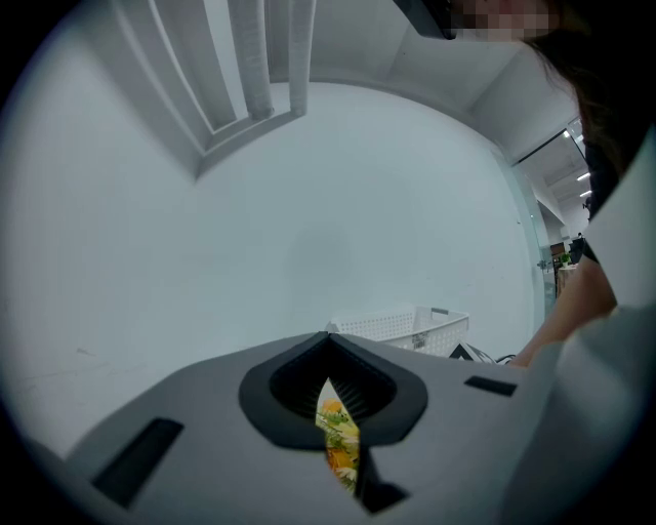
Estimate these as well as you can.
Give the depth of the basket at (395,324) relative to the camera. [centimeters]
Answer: Approximately 52.7cm.
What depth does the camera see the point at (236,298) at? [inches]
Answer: Roughly 19.6in.
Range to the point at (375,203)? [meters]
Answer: Depth: 0.606m.
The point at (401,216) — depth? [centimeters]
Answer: The depth is 60.6cm.
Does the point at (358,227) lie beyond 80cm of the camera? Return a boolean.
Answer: false
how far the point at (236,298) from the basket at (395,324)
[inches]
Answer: Best guess: 23.1in.
